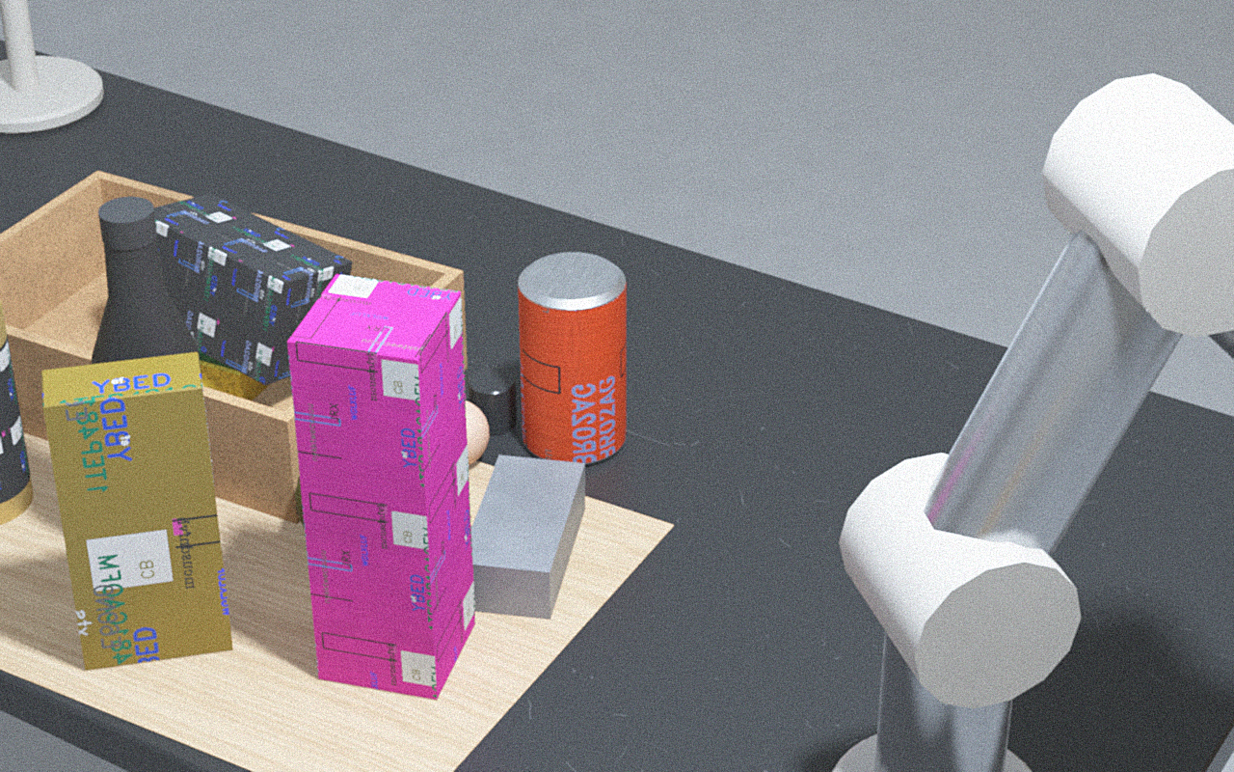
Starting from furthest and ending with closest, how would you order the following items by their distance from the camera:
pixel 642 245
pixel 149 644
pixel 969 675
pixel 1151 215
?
pixel 642 245 → pixel 149 644 → pixel 969 675 → pixel 1151 215

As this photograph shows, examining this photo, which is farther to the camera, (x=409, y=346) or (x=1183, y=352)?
(x=1183, y=352)

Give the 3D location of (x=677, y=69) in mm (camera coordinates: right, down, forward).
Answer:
(86, -453, 3399)

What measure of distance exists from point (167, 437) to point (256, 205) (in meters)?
0.552

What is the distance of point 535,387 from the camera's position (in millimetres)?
1467

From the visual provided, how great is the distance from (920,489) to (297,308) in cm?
52.5

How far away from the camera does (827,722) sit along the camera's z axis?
1289mm

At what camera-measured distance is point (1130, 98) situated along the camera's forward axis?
103.8 cm

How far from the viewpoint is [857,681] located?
4.323 feet

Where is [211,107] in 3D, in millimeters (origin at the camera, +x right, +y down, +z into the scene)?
(-328, -225, 1920)

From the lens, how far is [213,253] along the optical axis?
1.498m

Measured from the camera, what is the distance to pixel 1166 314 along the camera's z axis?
39.85 inches

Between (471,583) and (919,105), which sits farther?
(919,105)

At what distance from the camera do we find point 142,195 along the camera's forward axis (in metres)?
1.646

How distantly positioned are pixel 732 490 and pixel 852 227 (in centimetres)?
157.9

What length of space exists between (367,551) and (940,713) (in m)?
0.323

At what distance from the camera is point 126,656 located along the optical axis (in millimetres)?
1326
